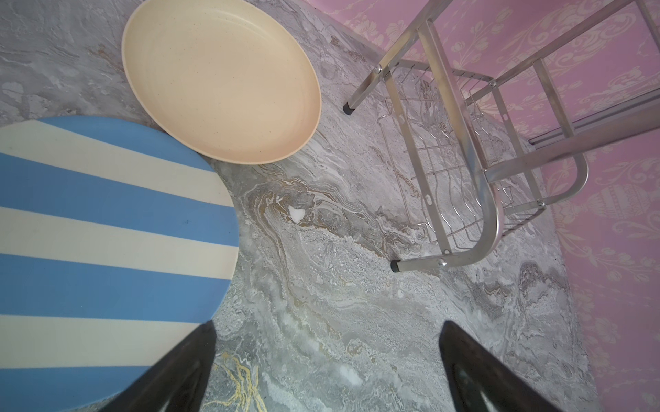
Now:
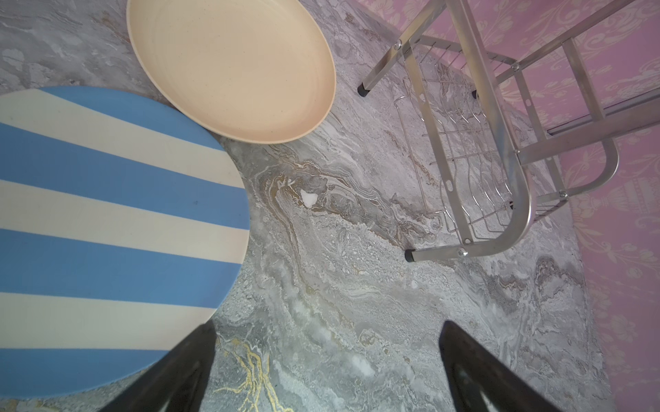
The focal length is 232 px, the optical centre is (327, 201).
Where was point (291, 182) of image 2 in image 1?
[279, 199]
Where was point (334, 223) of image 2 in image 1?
[321, 237]
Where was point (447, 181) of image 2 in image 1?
[426, 195]
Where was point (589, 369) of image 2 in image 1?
[575, 372]
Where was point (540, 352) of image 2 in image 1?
[526, 356]
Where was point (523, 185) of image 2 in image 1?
[491, 200]
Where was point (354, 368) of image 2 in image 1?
[342, 377]
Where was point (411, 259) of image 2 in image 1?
[397, 269]
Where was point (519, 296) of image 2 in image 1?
[504, 302]
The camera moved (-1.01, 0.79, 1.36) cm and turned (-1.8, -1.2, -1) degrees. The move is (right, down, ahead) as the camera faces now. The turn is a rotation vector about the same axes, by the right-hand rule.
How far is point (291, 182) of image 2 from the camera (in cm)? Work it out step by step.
In image 1: (279, 199)
Lens distortion: small
Without the rotation = (279, 199) rotated by (1.8, 1.2, 1) degrees = (284, 191)
Disparity in y = 191 - 182 = 9 px, too small to triangulate
Depth by eye ≈ 25.7 cm
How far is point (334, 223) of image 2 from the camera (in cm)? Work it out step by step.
In image 1: (321, 237)
Lens distortion: small
Without the rotation = (321, 237) rotated by (1.8, 1.2, 1) degrees = (325, 229)
Disparity in x = 325 - 334 = -9 px, too small to triangulate
Depth by eye ≈ 27.1 cm
